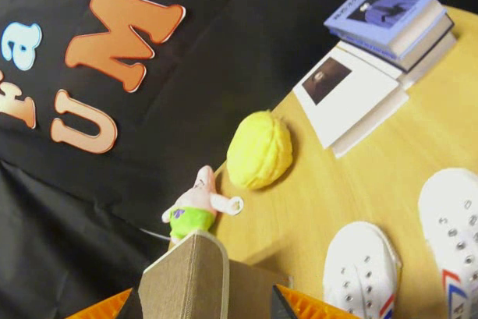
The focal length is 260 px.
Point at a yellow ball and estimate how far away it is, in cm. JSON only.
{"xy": [257, 158], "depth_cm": 44.7}
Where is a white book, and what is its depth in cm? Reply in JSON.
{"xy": [348, 94], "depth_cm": 35.6}
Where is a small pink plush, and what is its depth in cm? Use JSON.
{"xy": [199, 205], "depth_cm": 61.1}
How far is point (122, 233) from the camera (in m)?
1.149
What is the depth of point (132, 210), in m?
1.230
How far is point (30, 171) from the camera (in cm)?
109.5
